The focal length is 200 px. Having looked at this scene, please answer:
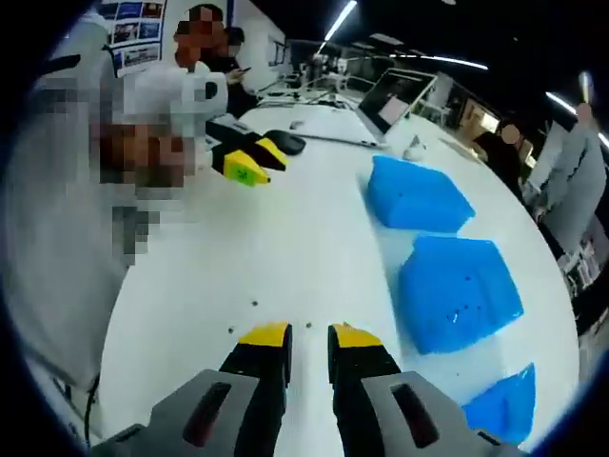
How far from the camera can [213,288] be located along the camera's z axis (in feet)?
0.592

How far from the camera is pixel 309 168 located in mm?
350

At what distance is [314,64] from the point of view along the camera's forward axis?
2.557ft

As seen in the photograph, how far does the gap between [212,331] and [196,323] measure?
0.019m

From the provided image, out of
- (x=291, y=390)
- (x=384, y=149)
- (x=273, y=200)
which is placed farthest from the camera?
(x=384, y=149)

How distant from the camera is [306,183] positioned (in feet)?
1.043

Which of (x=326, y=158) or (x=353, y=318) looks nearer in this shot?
(x=353, y=318)

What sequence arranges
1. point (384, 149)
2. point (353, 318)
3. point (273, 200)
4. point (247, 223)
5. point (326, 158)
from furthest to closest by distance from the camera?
point (384, 149)
point (326, 158)
point (273, 200)
point (247, 223)
point (353, 318)

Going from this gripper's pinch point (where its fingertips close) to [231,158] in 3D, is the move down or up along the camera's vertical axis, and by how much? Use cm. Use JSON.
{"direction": "up", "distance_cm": 12.6}

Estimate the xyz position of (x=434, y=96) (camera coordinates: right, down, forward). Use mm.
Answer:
(2680, -2875, 2973)

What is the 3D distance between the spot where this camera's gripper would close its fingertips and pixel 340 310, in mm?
63

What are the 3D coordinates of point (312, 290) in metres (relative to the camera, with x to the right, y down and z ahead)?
(0.003, 0.061, 0.194)

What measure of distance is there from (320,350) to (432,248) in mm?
159

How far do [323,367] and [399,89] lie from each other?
25.25 inches

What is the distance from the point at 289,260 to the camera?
0.216 m

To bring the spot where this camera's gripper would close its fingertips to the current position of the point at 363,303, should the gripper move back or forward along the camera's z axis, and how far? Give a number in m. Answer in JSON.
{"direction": "forward", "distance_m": 0.062}

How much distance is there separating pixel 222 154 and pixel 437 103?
4829 mm

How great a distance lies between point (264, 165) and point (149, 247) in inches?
7.19

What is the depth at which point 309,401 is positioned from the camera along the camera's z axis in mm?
121

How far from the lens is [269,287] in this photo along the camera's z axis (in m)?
0.191

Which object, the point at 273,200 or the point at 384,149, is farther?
the point at 384,149

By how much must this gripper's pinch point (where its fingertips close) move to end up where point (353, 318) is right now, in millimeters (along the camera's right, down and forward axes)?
(31, 30, 51)

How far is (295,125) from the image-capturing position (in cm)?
46.2

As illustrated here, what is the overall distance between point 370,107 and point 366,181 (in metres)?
0.408

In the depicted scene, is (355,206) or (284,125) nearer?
(355,206)

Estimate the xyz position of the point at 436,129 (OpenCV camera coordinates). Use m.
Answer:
(0.790, -0.632, 0.954)

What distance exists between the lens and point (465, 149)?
0.798 metres
